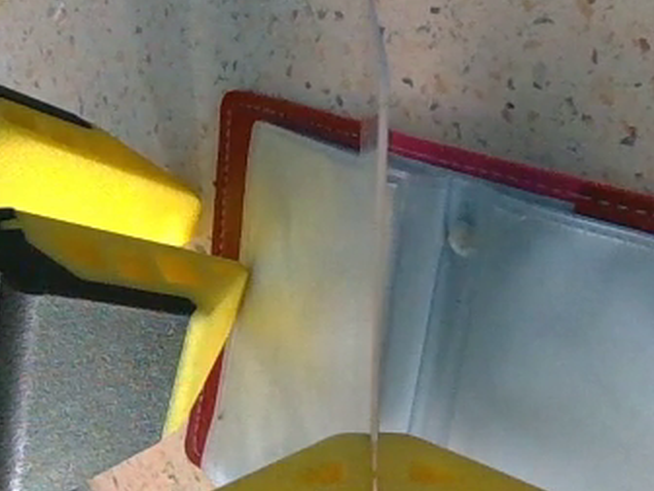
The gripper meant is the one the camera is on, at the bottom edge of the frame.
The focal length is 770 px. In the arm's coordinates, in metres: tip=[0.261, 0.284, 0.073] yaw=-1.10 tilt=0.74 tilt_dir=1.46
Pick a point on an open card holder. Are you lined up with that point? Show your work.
Open card holder: pixel (616, 339)
Where the gripper would land if lowered vertically: (563, 363)
Offset right in the image: about 0.009 m
Offset up in the image: about 0.005 m
Image right, in the arm's axes = (cos(yaw), sin(yaw)) = (cos(-1.10), sin(-1.10)) = (0.454, -0.891)
Image up, in the arm's axes = (-sin(yaw), cos(yaw)) = (0.891, 0.454)
Move = offset right * image right + offset up * image up = 0.009 * (0.454, -0.891) + 0.005 * (0.891, 0.454) = (0.009, -0.006) m
New position = tip + move = (0.261, 0.284) + (0.009, -0.006) = (0.270, 0.278) m
Distance to move = sqrt(0.009^2 + (-0.006)^2) = 0.011 m
Lined up (within 0.02 m)? 0.011 < 0.02, so yes
